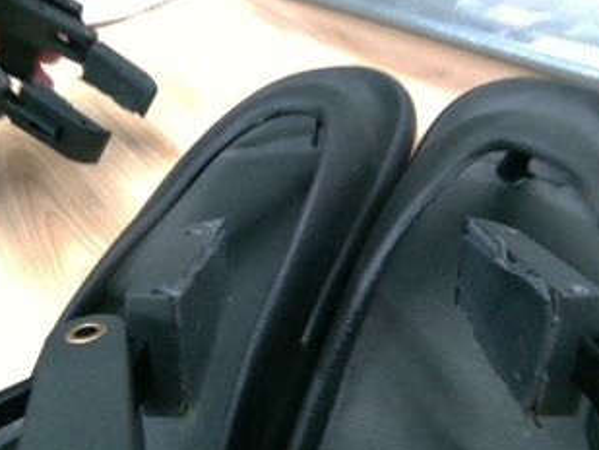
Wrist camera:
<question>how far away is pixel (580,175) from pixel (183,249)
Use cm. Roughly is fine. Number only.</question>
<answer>15</answer>
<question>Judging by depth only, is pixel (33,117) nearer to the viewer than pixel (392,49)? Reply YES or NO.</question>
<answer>YES</answer>
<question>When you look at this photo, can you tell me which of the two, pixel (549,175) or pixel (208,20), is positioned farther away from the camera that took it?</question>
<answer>pixel (208,20)</answer>
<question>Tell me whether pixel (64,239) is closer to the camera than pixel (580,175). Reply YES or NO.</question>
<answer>NO</answer>
